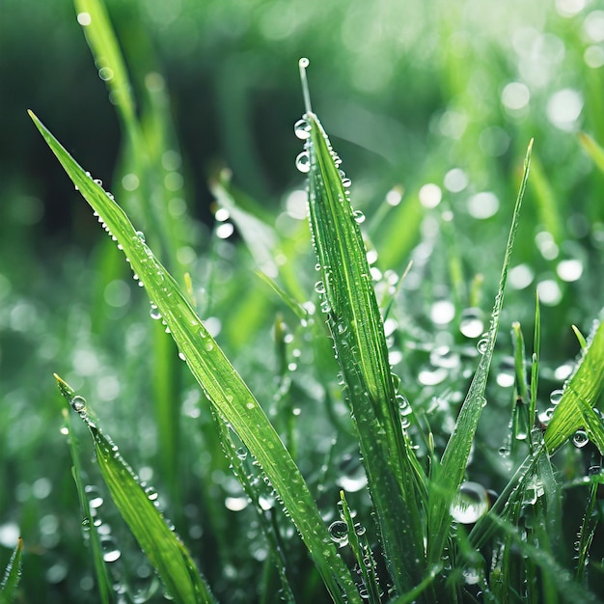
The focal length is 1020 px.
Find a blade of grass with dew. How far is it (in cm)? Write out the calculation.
Pixel: (362, 356)
Opposite edges: (300, 63), (416, 584)
Span in the image = √((416 − 300)² + (584 − 63)²) = 534 px
True span ≈ 5.0 cm
Distance = focal length × true span / span in the image = 1020 × 5.0 / 534 = 9.6 cm
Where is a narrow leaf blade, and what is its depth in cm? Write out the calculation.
Pixel: (468, 410)
Opposite edges: (430, 561), (532, 141)
Span in the image = √((532 − 430)² + (561 − 141)²) = 432 px
True span ≈ 4.1 cm
Distance = focal length × true span / span in the image = 1020 × 4.1 / 432 = 9.7 cm
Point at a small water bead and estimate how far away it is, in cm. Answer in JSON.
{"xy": [470, 503], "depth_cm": 10.0}
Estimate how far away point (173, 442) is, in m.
0.126
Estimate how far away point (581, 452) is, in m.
0.114
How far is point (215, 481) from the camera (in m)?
0.125
